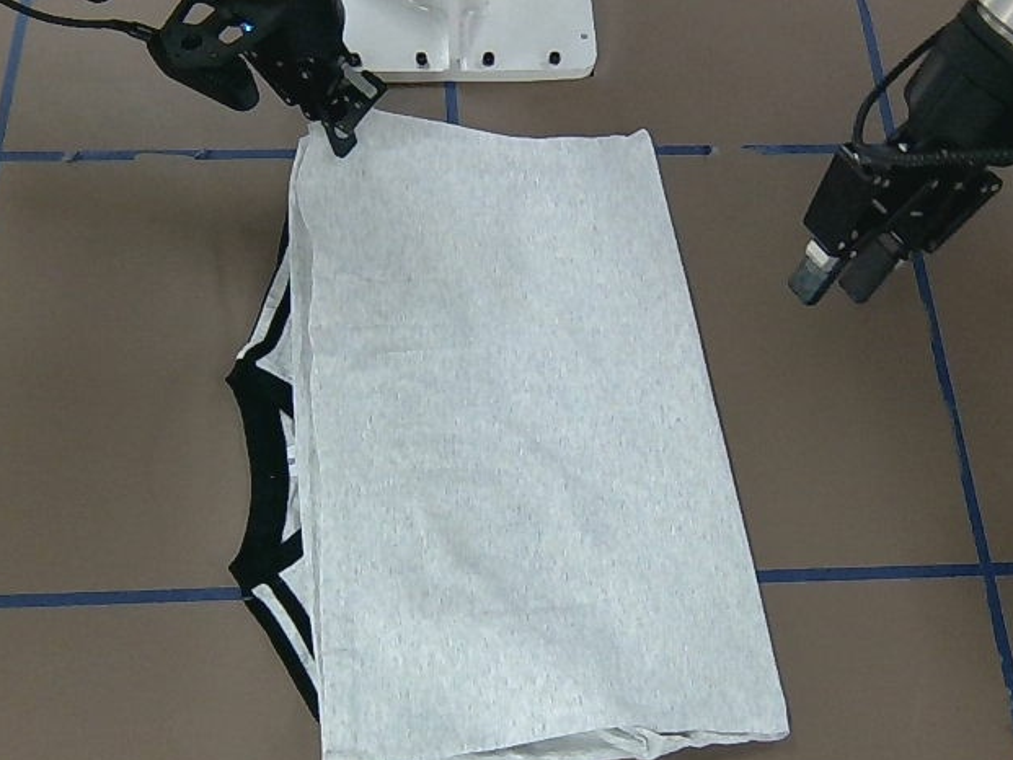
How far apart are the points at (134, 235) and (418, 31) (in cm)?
31.7
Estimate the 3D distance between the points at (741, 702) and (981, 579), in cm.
21.6
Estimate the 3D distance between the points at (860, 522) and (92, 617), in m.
0.577
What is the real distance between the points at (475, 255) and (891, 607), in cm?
43.0
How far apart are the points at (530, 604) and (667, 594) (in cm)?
10.2
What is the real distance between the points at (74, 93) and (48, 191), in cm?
10.7
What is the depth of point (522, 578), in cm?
83.5
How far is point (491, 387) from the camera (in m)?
0.894
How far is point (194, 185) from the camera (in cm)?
97.0
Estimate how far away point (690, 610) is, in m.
0.823
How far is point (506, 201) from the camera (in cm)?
95.9
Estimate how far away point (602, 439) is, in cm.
88.3
